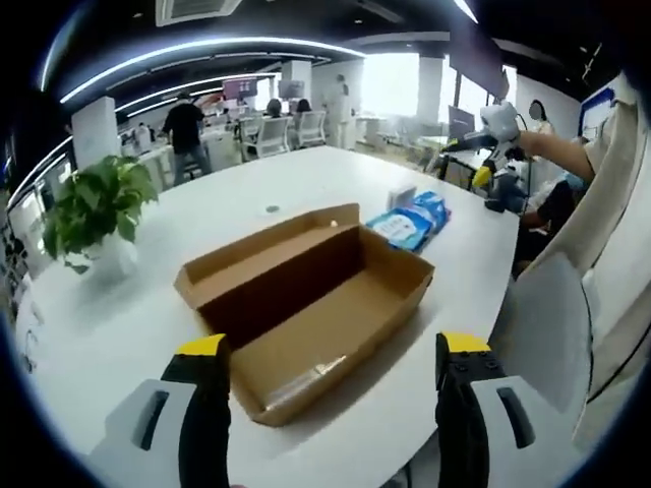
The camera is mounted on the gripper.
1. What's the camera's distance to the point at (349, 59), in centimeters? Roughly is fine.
432 cm
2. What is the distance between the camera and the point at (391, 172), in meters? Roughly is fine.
0.89 m
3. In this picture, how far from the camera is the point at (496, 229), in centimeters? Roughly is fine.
54 cm
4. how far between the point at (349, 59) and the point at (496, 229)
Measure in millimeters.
6267 mm
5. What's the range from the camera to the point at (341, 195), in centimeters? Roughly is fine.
67 cm
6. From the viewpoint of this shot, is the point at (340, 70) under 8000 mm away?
yes
